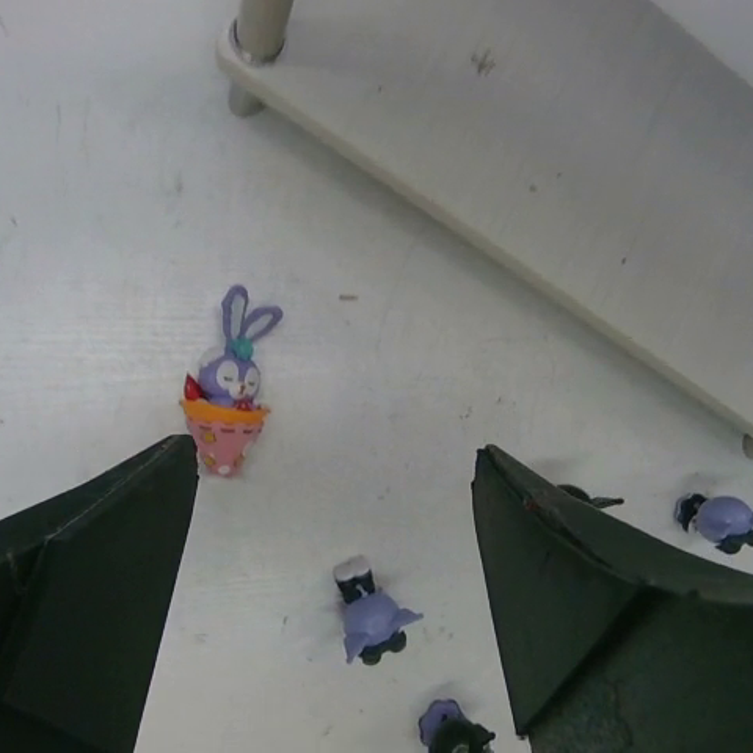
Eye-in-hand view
Is it false that the rabbit sits right of the photo's centre?
Answer: yes
Swinging the camera left or right would put the rabbit farther from the centre of view. Which is it?
Answer: right
